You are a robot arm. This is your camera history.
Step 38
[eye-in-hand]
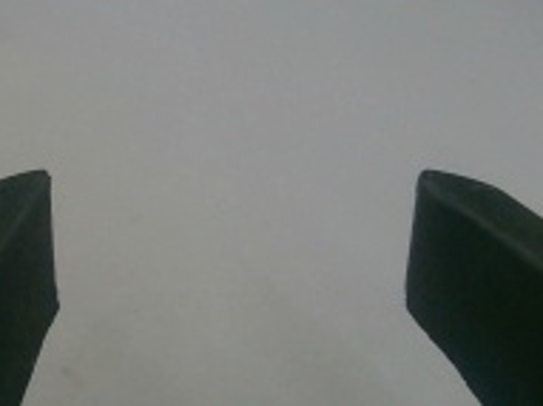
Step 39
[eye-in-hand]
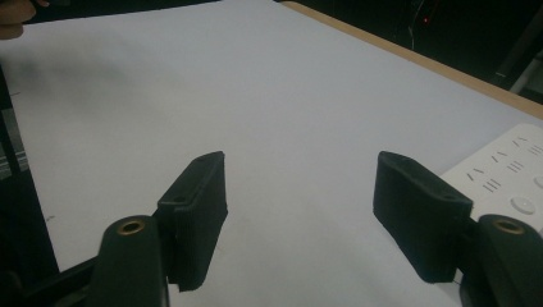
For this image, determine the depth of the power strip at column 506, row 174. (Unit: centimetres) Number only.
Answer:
22
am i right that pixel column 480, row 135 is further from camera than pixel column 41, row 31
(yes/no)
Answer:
no
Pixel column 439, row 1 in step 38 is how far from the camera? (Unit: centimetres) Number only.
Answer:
42
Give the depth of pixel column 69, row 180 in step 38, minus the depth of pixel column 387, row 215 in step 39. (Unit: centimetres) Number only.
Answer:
15
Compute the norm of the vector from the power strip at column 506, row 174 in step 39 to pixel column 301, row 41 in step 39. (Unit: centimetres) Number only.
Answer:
36
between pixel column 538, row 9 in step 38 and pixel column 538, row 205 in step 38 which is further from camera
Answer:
pixel column 538, row 9 in step 38
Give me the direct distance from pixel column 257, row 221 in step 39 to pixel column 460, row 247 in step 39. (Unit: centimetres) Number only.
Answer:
15
